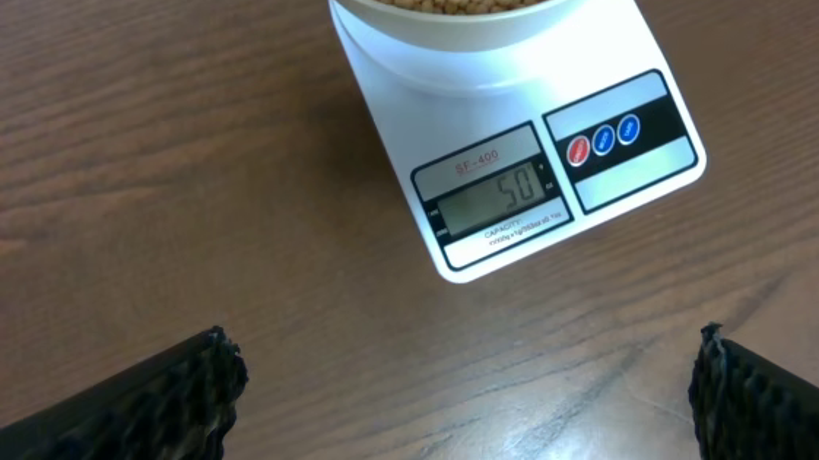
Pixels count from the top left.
<question>Compared with the jaws, is the white scale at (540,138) on the left or the right? Use a full sentence.</question>
<answer>To grasp the white scale, the jaws have to slide right.</answer>
<question>What's the spacing between the jaw tips and the grey display? Use a full sentence.</question>
<answer>The gap between the jaw tips and the grey display is about 0.152 m.</answer>
<question>Would the gripper still be short of the white scale after advancing 0.37 m in the direction it points? Answer yes or no.</question>
<answer>no</answer>
